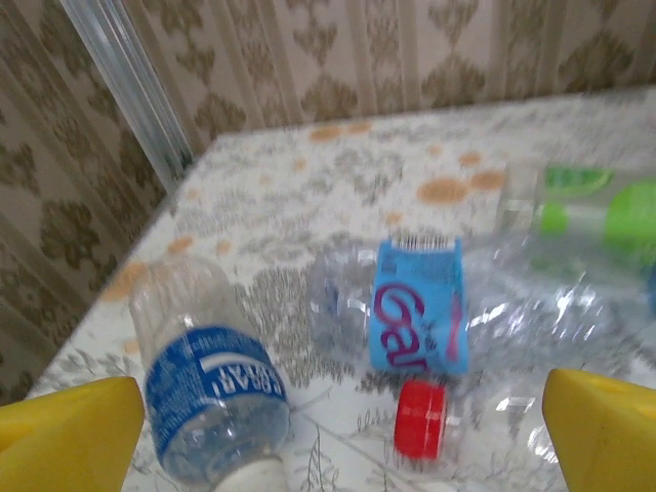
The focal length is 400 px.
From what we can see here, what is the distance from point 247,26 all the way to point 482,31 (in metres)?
0.245

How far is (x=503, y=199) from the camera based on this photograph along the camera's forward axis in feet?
0.790

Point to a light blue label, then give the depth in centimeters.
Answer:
(420, 320), 19.5 centimeters

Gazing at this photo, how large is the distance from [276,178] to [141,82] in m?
0.210

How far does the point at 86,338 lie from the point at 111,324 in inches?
0.75

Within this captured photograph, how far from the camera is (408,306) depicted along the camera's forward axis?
20.0cm

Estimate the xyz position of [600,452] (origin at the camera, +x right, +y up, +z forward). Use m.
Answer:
(0.050, -0.038, 0.074)

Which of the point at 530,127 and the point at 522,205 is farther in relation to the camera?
the point at 530,127

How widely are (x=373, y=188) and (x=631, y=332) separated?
0.219 meters

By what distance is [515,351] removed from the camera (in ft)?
0.648

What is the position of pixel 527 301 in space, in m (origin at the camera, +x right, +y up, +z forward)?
(0.100, -0.028, 0.203)

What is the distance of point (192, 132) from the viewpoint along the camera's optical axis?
52.1 centimetres

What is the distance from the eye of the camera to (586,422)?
0.078 metres

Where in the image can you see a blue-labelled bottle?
(208, 384)

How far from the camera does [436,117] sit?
44.2cm

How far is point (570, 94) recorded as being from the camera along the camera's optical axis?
433mm

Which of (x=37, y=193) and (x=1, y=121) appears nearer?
(x=1, y=121)

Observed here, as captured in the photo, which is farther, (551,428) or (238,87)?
(238,87)

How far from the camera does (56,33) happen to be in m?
0.380
